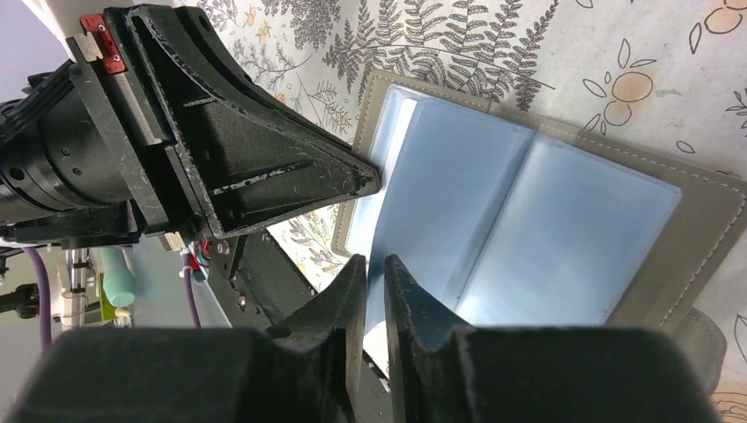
- the wallet distance along gripper axis: 1.3 cm
- sideways alignment to the wallet: 7.2 cm to the right
